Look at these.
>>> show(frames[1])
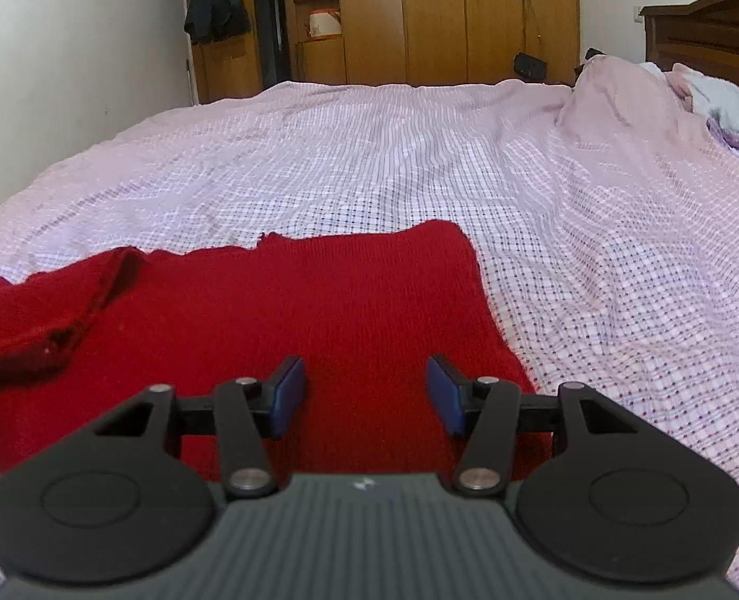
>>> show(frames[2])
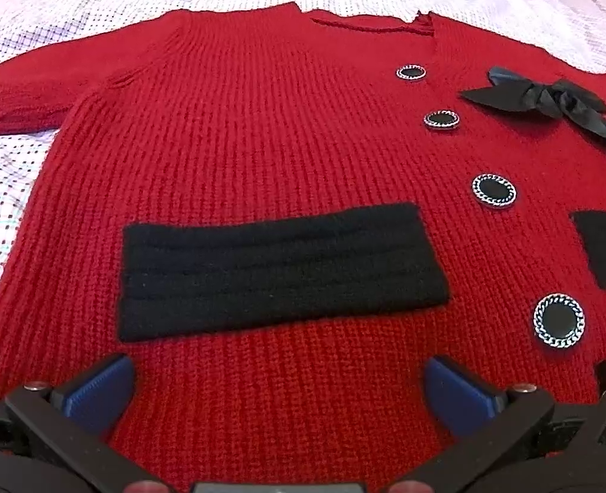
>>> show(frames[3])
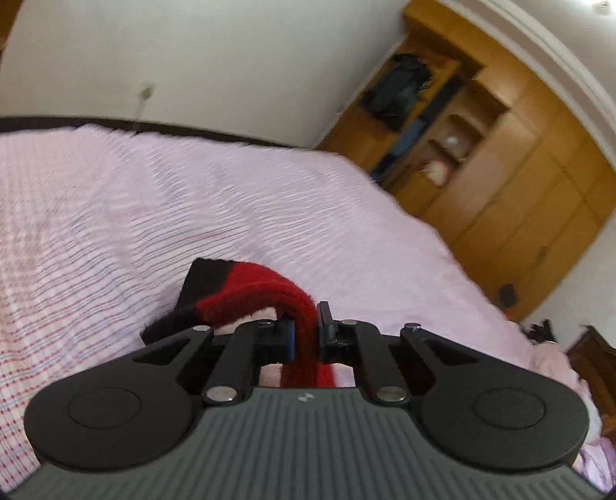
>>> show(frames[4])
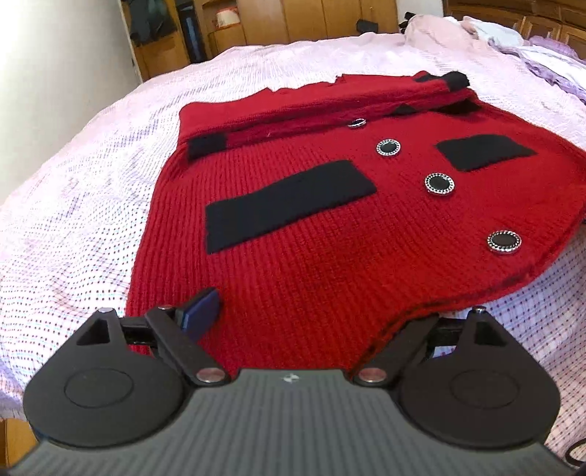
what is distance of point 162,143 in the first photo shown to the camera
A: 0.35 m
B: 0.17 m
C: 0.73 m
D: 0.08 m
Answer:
C
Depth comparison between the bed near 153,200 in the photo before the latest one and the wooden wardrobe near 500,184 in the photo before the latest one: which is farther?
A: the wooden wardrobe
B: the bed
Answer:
A
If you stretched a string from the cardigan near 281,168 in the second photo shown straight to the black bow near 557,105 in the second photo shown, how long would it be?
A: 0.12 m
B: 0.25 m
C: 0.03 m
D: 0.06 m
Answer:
B
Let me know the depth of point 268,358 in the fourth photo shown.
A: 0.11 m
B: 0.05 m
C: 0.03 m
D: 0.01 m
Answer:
A
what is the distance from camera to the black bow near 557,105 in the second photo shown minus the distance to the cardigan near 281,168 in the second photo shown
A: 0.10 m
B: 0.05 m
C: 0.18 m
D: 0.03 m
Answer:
A
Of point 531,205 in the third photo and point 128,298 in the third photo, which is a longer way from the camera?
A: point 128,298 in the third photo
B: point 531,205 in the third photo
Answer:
B
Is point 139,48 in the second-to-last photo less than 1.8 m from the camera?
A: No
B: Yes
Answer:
B
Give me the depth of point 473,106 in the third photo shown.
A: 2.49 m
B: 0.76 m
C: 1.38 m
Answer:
A
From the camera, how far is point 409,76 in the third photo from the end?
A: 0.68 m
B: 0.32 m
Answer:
B
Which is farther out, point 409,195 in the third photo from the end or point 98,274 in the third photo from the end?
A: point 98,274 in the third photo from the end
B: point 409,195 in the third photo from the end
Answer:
B
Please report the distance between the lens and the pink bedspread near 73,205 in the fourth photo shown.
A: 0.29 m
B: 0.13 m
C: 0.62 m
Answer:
A
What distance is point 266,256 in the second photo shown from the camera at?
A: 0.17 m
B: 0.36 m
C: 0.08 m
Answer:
A
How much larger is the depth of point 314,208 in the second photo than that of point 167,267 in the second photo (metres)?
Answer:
0.03 m.
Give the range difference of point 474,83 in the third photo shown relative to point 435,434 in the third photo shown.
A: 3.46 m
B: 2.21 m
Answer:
B
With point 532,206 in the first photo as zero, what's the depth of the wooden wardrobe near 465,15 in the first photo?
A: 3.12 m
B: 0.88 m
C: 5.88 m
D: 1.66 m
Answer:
D
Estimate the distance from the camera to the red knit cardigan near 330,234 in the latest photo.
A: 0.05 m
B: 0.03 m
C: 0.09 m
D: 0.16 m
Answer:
D
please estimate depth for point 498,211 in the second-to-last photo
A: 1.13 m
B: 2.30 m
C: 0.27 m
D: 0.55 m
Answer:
B
